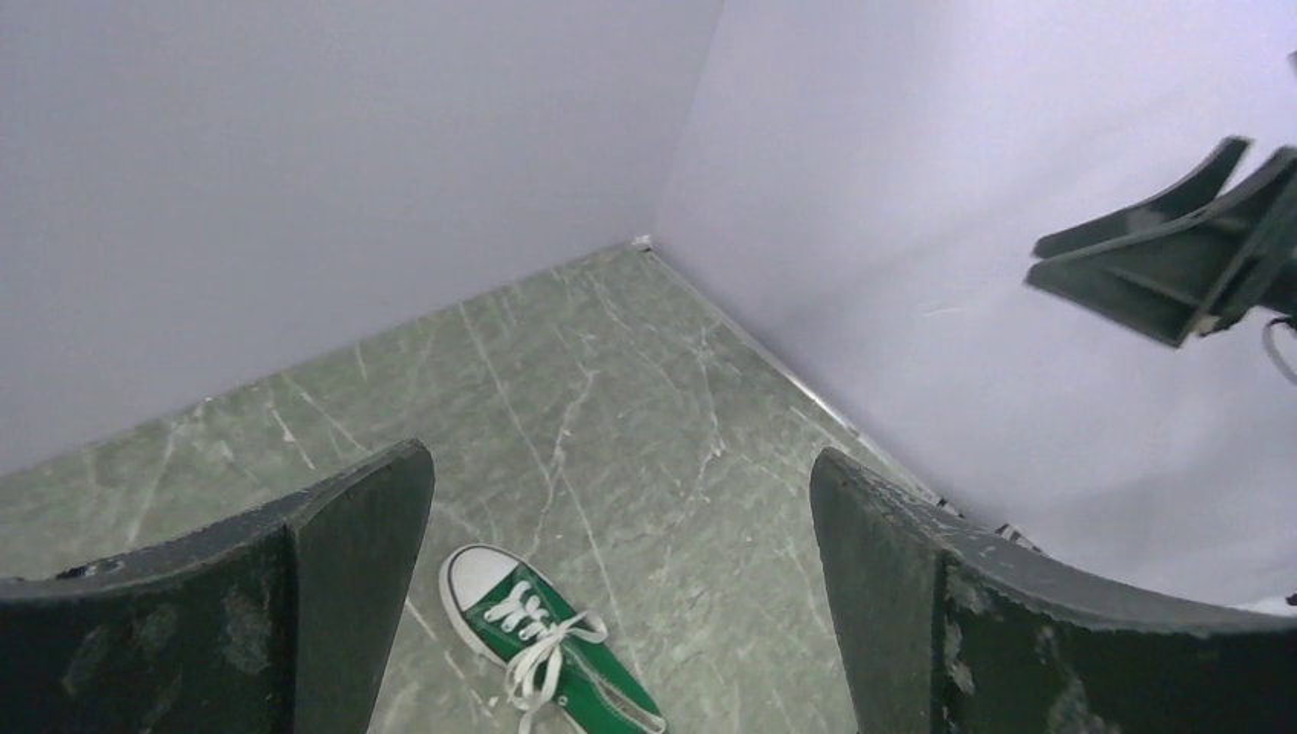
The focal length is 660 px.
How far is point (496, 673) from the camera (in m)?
0.607
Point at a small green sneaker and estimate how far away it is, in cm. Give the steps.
Position in the image: (520, 626)
Endpoints: (505, 676), (597, 618)
Size in pixels = √((597 - 505)² + (676 - 618)²) = 109 px
Physical size ≈ 9.7 cm
Depth = focal length × physical size / size in pixels = 660 × 9.7 / 109 = 58.7 cm
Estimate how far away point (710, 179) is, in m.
1.012
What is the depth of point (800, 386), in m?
0.978
